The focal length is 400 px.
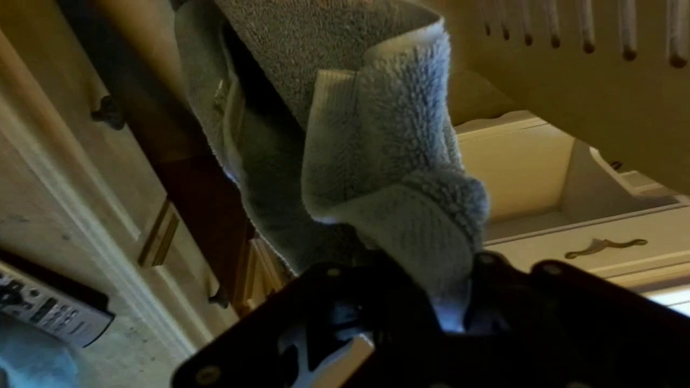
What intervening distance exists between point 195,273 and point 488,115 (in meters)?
0.84

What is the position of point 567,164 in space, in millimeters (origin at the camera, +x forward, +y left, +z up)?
(1124, -625, 92)

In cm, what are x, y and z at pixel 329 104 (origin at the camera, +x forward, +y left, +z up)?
(14.0, 0.7, 3.3)

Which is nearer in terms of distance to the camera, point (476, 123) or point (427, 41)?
point (427, 41)

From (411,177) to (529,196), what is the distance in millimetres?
1188

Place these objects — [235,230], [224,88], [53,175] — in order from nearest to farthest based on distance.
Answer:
[224,88], [53,175], [235,230]

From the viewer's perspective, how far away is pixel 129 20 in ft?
1.82

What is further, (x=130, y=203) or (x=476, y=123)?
(x=476, y=123)

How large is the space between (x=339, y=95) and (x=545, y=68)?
32.1 centimetres

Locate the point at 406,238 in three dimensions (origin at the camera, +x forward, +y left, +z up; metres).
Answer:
(0.122, -0.018, -0.013)

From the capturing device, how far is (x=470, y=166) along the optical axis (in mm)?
1112

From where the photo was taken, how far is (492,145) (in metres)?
1.06

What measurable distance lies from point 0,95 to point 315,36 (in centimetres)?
25.3

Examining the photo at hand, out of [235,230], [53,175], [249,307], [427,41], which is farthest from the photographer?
[235,230]

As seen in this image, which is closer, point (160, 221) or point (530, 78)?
point (530, 78)

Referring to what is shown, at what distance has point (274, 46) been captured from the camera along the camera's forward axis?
15.1cm

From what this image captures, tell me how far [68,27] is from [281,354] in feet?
1.35

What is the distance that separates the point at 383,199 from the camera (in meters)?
0.13

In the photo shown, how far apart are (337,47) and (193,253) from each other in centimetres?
45.2

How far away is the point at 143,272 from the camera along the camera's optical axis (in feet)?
1.29

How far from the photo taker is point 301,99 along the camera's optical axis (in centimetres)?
15.2

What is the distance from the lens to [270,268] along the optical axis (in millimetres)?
931

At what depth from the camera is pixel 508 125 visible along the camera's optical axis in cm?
102.1
